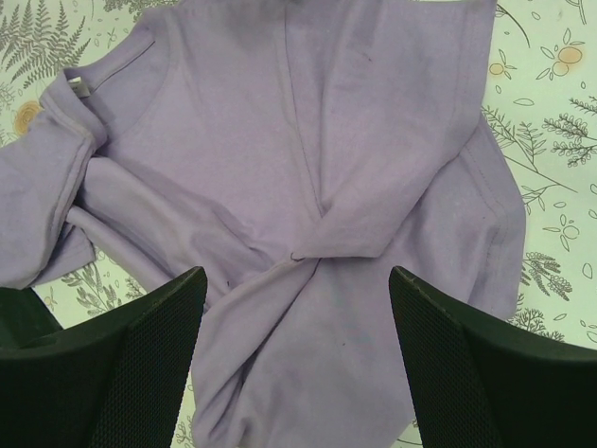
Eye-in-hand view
Question: Say whether point 89,433 is located less than 30 millimeters from the camera that shot this.
Answer: no

Question: Say whether point 307,202 is located less than 500 millimeters from the camera that shot this.
Answer: yes

Question: Say whether point 258,84 is located less than 500 millimeters from the camera that shot this.
Answer: yes

